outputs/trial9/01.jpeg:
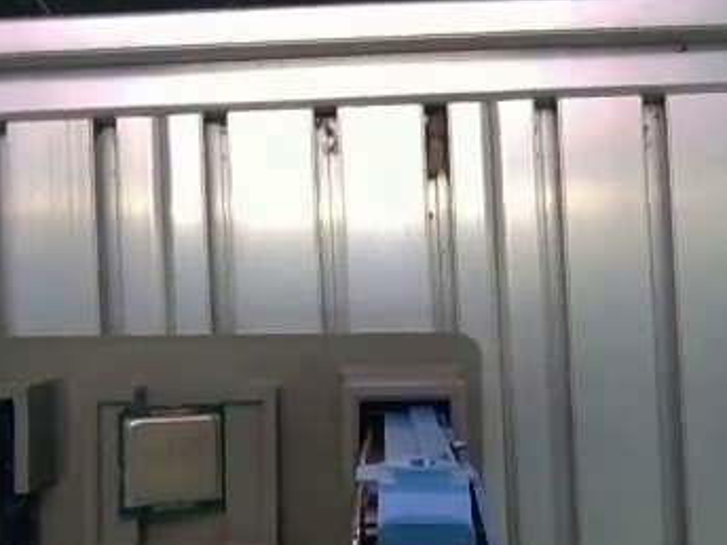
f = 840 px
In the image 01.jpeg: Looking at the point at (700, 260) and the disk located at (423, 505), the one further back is the point at (700, 260).
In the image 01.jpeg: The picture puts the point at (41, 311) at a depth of 305 millimetres.
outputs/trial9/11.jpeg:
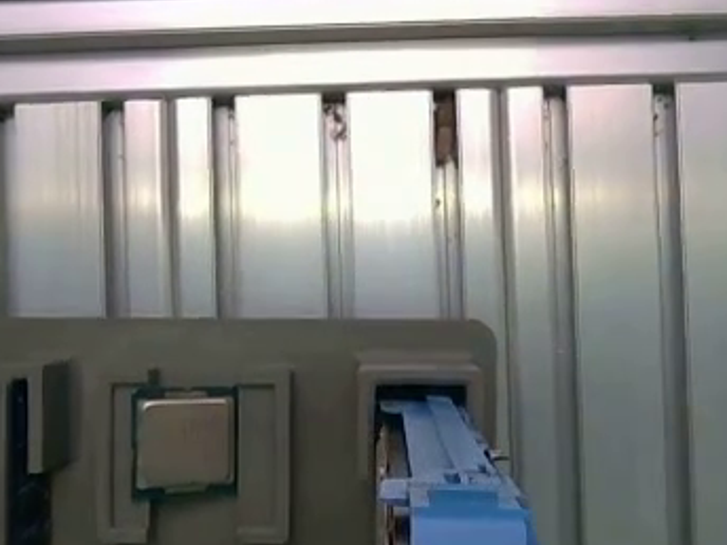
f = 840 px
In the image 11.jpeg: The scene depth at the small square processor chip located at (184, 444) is 284 millimetres.
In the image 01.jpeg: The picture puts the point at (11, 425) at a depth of 276 millimetres.
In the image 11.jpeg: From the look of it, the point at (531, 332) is 300 millimetres from the camera.
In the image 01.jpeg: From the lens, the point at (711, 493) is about 298 millimetres away.
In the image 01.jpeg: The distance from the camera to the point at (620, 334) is 301 millimetres.
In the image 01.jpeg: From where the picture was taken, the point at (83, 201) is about 306 millimetres away.
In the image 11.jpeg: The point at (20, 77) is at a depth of 309 millimetres.
